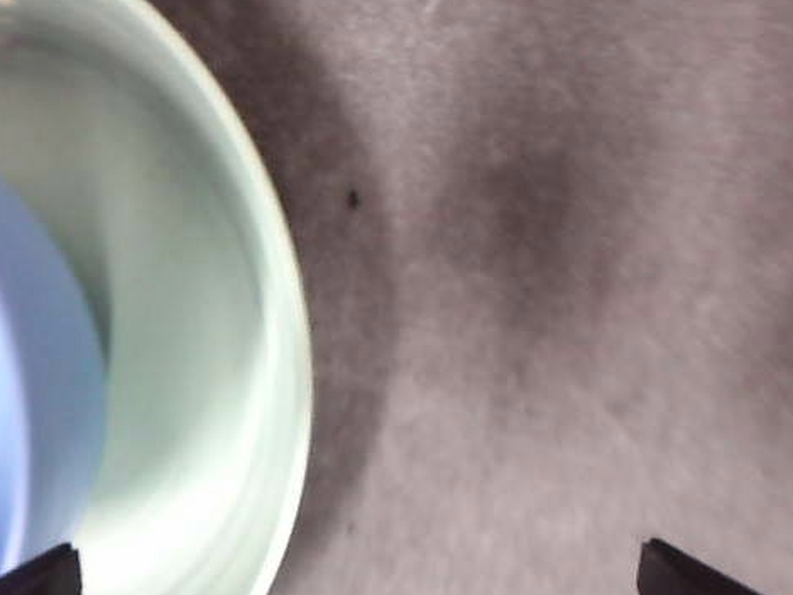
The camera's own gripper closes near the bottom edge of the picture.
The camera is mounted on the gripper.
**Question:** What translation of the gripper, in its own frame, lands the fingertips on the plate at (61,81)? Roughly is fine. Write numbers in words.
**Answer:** Left by seventy-four millimetres, up by seventy-three millimetres and forward by one hundred millimetres.

